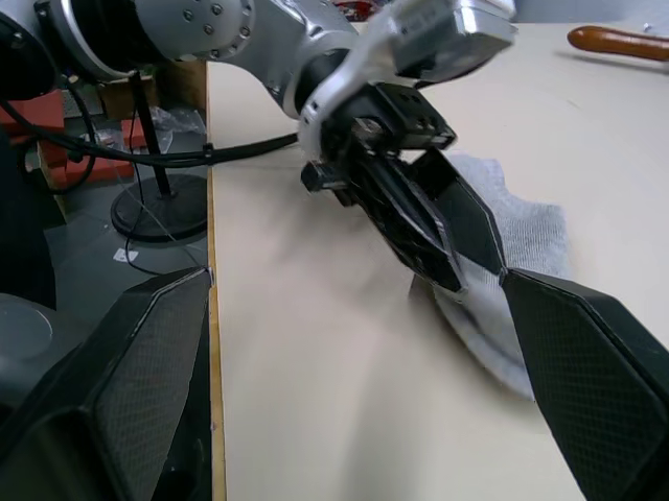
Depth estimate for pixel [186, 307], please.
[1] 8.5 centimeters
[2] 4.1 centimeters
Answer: 1
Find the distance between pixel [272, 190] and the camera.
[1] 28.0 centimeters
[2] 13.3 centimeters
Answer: 1
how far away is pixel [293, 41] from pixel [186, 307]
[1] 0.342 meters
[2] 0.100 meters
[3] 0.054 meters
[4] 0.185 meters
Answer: 4
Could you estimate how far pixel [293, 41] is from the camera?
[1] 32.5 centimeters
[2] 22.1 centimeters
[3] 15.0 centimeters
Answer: 2
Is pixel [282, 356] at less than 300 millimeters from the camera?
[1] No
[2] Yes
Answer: 2
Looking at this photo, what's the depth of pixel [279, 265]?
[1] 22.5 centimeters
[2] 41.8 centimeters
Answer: 1
